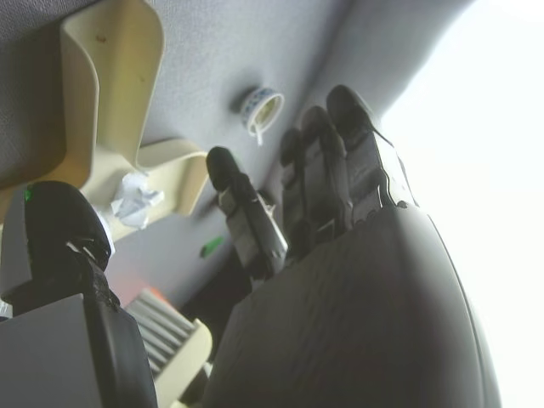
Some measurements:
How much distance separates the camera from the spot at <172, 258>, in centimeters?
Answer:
38.7 cm from the camera.
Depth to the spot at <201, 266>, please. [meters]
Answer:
Looks like 0.560 m.
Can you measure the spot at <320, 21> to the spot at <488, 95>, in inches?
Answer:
About 6.3 in.
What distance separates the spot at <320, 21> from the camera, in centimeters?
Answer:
It's about 23.8 cm away.
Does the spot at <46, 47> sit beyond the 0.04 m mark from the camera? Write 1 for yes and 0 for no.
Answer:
1
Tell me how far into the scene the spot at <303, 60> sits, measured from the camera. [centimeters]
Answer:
26.7 cm or so.
